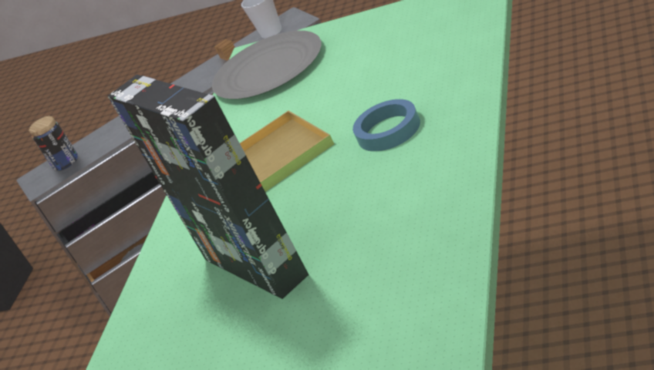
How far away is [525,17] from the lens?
354.9cm

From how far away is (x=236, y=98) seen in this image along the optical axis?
1883 mm

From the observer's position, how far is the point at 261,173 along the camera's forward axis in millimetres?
1660

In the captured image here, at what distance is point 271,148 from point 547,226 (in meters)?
1.145

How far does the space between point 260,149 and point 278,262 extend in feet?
1.308

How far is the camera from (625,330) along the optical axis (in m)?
2.263

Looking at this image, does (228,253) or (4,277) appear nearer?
(228,253)

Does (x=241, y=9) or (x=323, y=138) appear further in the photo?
(x=241, y=9)

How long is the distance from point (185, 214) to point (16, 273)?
6.933ft

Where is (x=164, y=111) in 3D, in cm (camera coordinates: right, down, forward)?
(-19.8, -9.0, 126.4)

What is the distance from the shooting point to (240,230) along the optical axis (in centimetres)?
132.9

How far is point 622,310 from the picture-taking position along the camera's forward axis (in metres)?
2.313

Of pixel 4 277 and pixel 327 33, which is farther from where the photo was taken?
pixel 4 277

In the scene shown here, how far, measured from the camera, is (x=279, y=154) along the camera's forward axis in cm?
168.7

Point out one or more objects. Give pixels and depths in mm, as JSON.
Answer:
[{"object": "tray", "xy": [284, 147], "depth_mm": 1699}, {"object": "plate", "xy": [266, 64], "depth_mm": 1976}]

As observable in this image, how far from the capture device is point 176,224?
5.390 ft

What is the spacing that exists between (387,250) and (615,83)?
72.98 inches

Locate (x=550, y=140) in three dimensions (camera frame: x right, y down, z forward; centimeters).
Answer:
(63.1, -12.5, 292.7)
